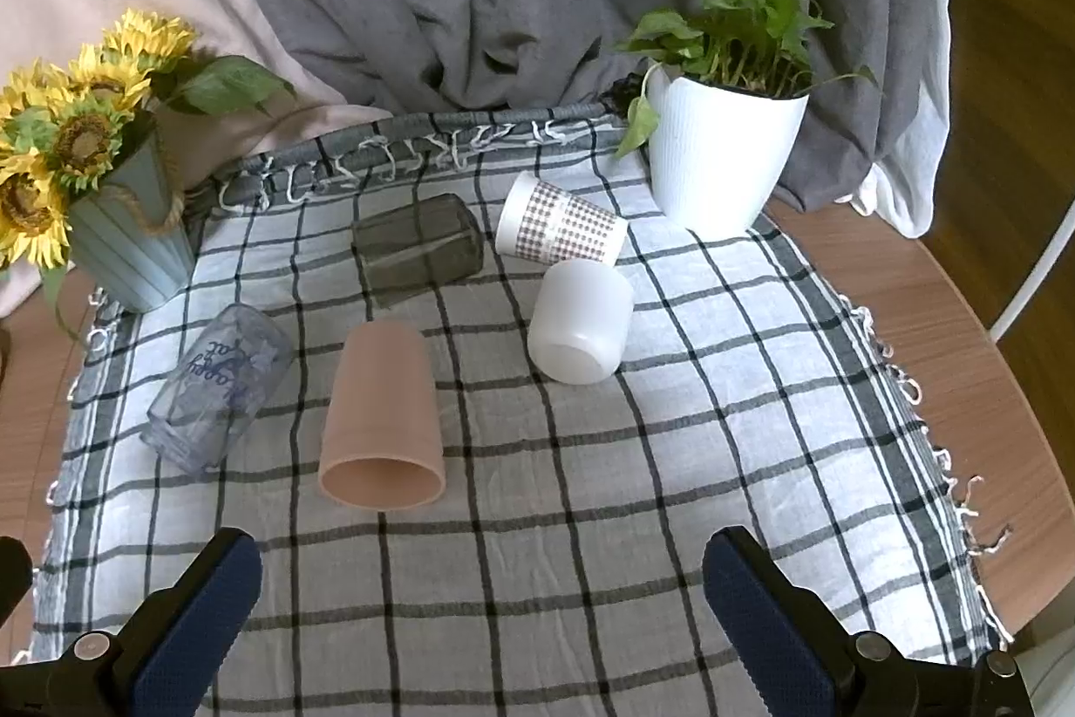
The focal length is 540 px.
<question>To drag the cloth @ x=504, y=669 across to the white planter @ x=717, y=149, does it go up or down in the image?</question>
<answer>up</answer>
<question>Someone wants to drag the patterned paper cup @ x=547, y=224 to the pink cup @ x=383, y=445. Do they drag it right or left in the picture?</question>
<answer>left</answer>
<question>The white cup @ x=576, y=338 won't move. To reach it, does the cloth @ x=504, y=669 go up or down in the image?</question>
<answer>up</answer>
